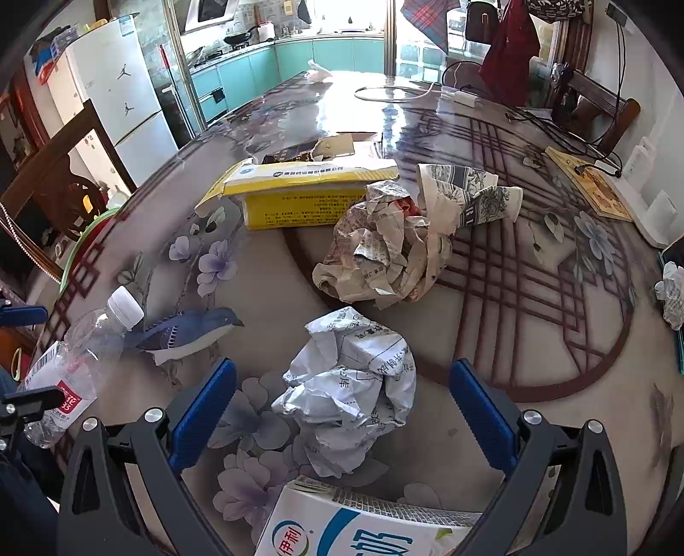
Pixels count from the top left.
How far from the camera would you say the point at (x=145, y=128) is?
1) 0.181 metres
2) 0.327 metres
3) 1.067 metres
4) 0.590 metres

3

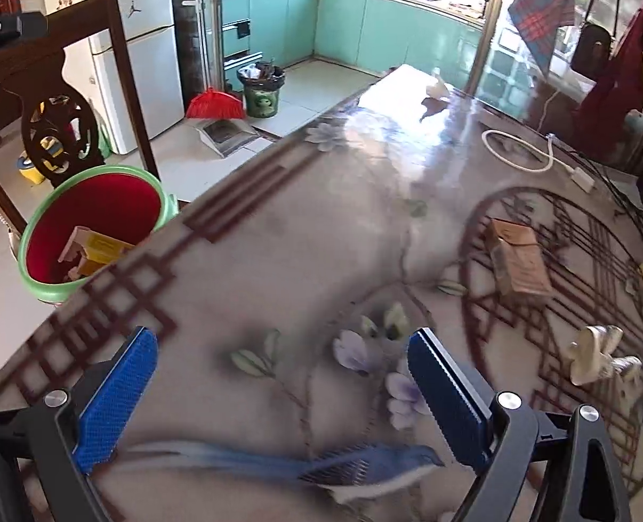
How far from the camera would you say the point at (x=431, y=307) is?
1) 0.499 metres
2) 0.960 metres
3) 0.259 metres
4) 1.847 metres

3

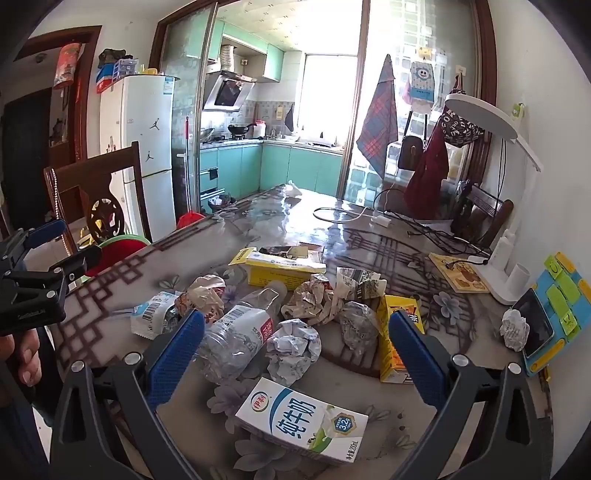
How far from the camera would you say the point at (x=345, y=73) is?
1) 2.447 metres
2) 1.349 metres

1

